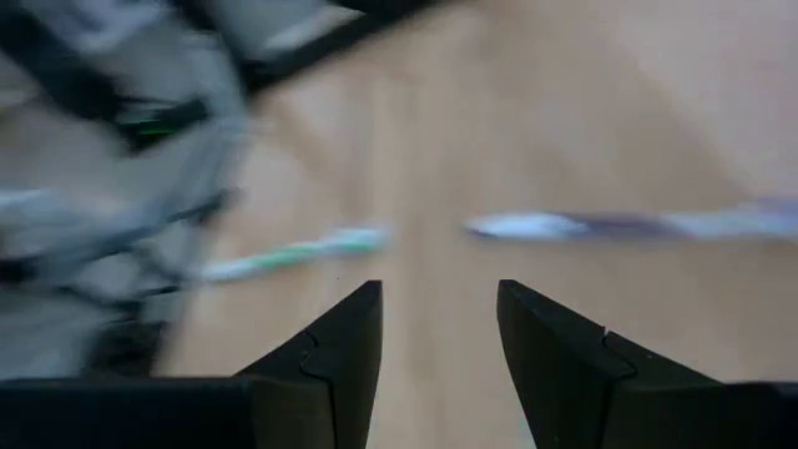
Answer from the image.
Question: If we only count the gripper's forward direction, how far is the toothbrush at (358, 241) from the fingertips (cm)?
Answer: Around 19 centimetres to go.

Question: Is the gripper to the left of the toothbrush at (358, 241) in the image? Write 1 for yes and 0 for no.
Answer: 0

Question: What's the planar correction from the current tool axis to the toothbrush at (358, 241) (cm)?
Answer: The gripper should go 4 centimetres to the left and 6 centimetres down.

